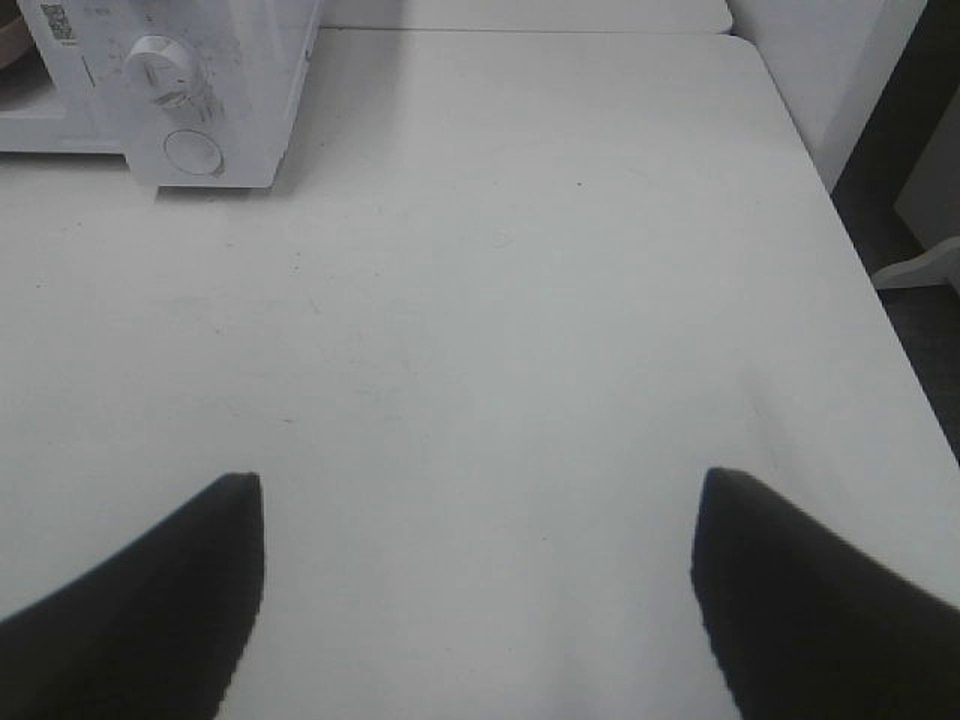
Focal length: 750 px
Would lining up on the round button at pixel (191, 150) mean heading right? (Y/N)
N
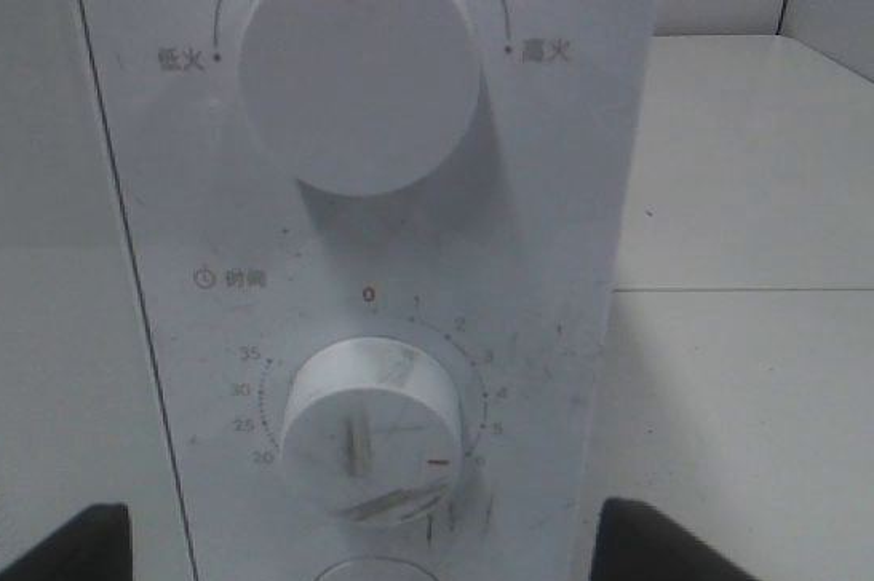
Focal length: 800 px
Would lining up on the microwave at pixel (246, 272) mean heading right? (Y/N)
N
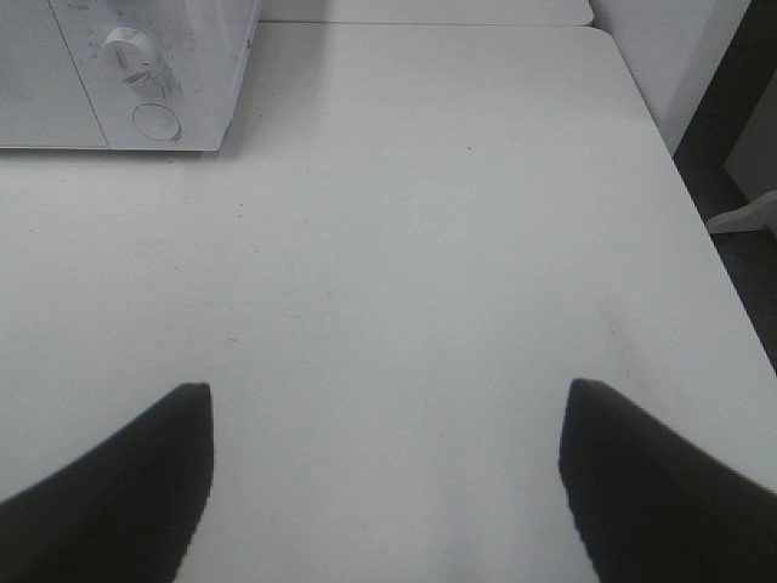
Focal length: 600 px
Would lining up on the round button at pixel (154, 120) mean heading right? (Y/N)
N
